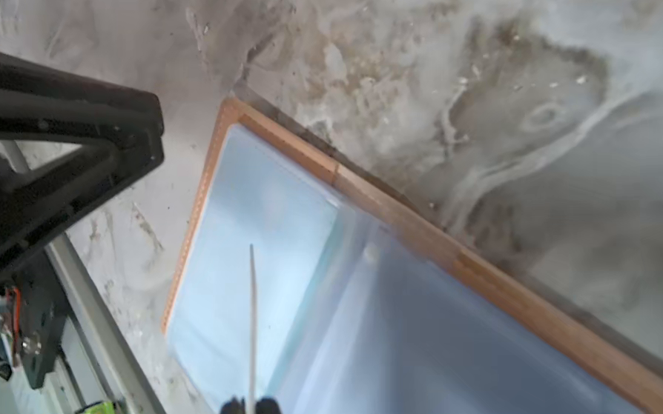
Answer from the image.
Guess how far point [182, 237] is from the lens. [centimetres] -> Looks like 21.9 centimetres.
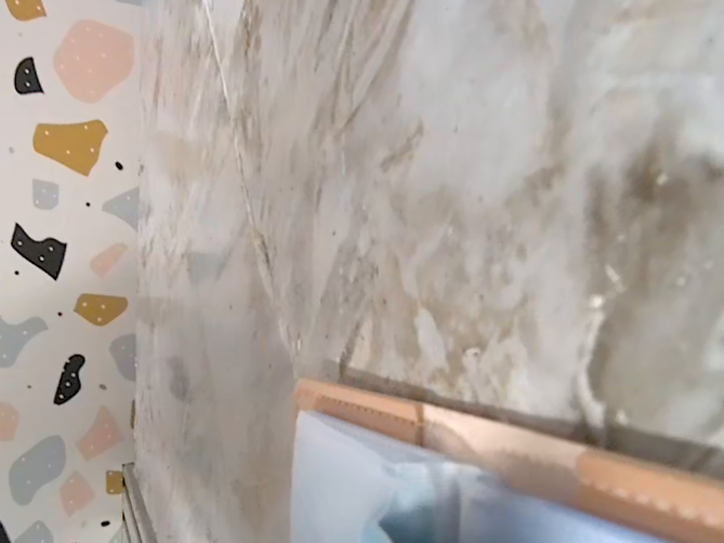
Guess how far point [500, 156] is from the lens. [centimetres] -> Looks like 11.2 centimetres.
